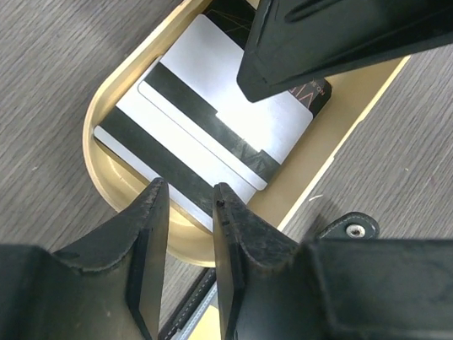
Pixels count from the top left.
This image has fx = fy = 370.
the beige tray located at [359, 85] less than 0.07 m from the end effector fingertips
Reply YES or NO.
NO

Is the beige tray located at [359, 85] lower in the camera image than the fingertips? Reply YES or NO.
NO

